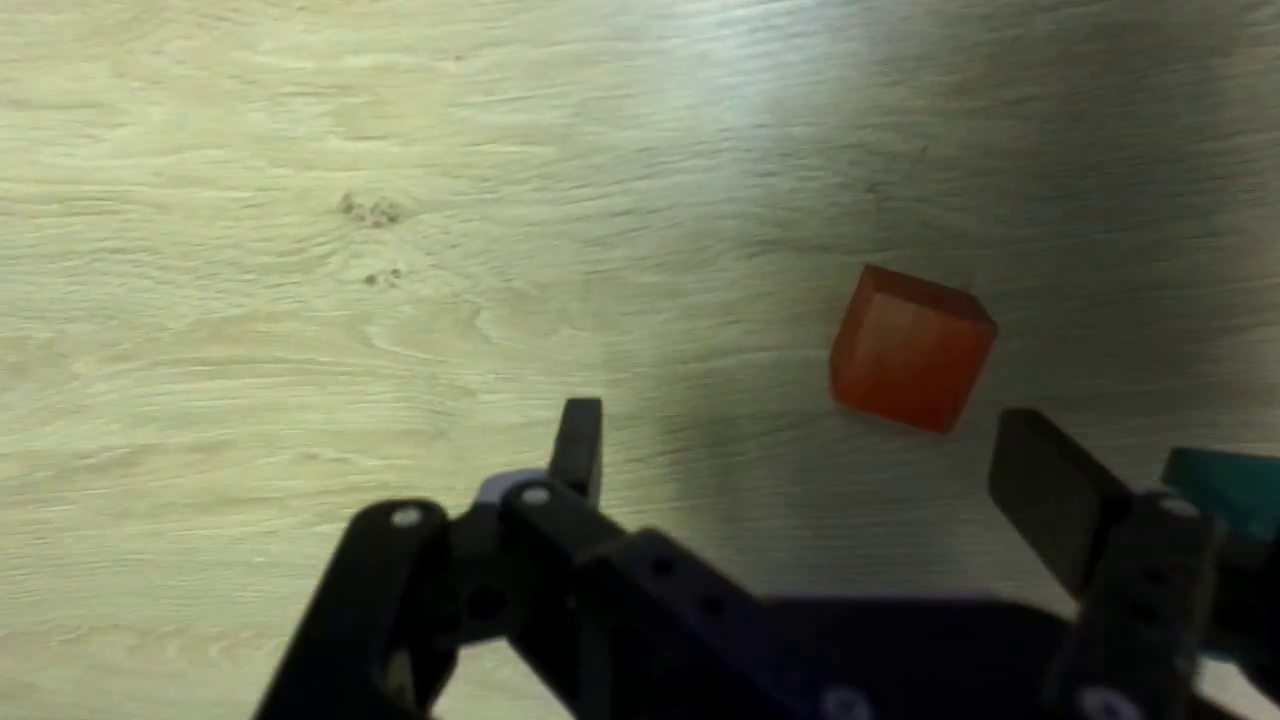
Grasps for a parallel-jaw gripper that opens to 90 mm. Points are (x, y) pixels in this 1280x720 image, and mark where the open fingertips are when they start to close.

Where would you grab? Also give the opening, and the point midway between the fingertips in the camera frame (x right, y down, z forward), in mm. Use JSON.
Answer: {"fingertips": [[806, 298], [995, 374]], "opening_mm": 69, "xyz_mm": [87, -9, 250]}

